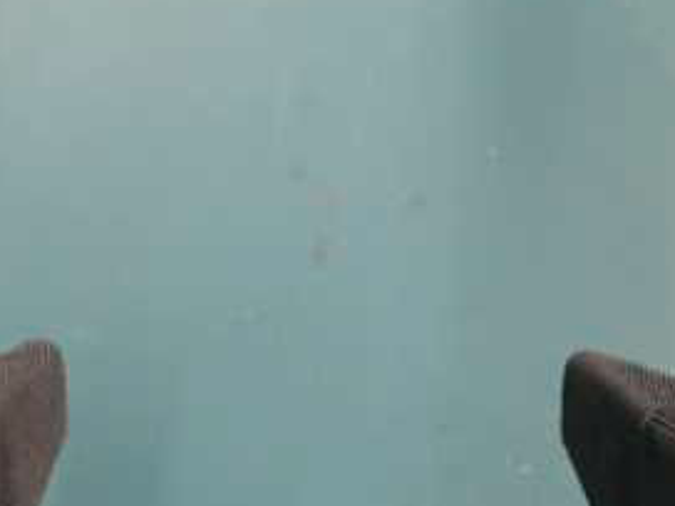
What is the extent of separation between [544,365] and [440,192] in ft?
0.106

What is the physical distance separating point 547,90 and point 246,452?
78mm

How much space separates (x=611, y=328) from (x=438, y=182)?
0.035 meters

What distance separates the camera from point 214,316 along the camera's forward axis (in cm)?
23.8

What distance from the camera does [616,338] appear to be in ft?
0.794

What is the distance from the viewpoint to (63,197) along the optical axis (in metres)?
0.244

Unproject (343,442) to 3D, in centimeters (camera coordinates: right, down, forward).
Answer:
(0.1, 2.8, 23.2)

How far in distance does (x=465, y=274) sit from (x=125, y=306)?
5.2 cm

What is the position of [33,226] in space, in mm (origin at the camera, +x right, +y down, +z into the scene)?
(-47, -4, 242)

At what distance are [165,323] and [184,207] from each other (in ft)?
0.065

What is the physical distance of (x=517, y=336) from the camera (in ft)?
0.790

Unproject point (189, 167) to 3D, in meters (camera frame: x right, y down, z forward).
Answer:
(-0.023, -0.013, 0.248)

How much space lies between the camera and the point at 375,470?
231mm

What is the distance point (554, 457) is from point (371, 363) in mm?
31

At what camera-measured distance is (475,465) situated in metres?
0.232

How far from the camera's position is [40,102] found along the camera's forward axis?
251 millimetres

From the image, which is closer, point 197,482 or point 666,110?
point 197,482

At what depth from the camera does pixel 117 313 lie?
0.237 m

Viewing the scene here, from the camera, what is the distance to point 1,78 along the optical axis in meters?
0.252

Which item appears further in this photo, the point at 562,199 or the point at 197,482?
the point at 562,199
